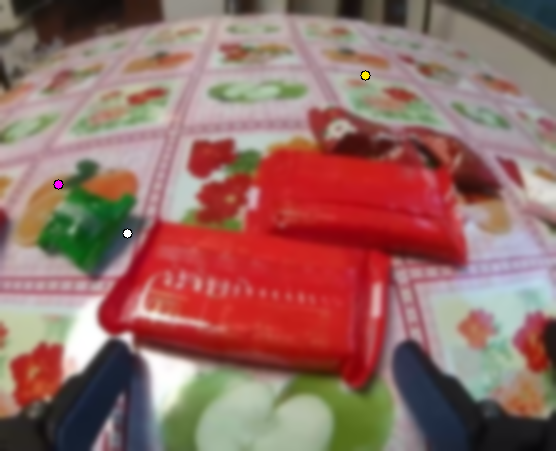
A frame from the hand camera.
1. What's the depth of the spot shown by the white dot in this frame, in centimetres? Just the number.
14.3
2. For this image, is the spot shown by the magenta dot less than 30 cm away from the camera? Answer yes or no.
yes
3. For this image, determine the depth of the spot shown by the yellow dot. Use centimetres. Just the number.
28.8
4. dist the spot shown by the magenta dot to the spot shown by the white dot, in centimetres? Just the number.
8.5
